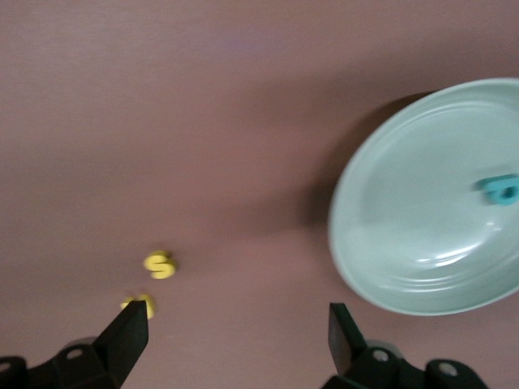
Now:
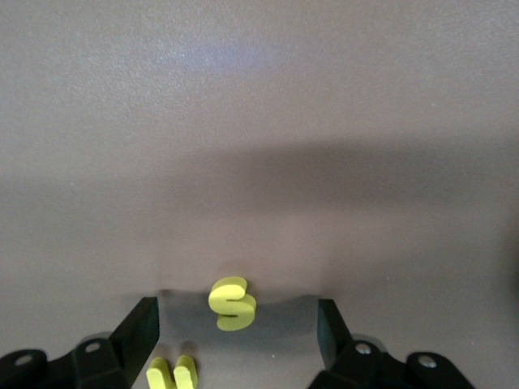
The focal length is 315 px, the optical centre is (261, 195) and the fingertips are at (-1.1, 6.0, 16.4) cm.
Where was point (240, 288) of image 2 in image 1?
[163, 256]
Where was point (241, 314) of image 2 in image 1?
[167, 269]
